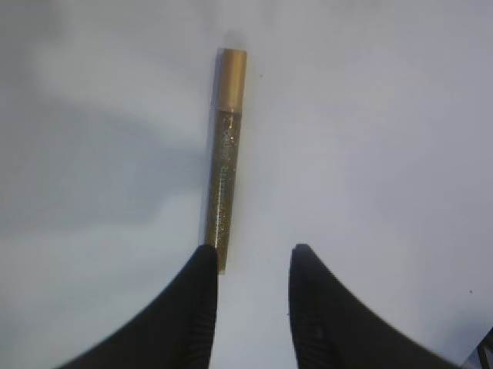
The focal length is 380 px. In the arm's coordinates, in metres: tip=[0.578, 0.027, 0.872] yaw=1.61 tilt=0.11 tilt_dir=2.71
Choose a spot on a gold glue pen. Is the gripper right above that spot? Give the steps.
Gold glue pen: pixel (233, 61)
Spot straight below the gripper: (243, 183)
Error right in the image ≈ -0.005 m
Error up in the image ≈ 0.068 m
Image right, in the arm's axes = (cos(yaw), sin(yaw)) = (cos(1.61), sin(1.61)) = (-0.039, 0.999)
Image up, in the arm's axes = (-sin(yaw), cos(yaw)) = (-0.999, -0.039)
Move = error right × image right + error up × image up = -0.005 × (-0.039, 0.999) + 0.068 × (-0.999, -0.039) = (-0.068, -0.008) m
New position = tip + move = (0.578, 0.027) + (-0.068, -0.008) = (0.510, 0.019) m
Length of the move = √((-0.068)² + (-0.008)²) = 0.068 m
Lined up (within 0.02 m)? 0.068 ≥ 0.02, so no
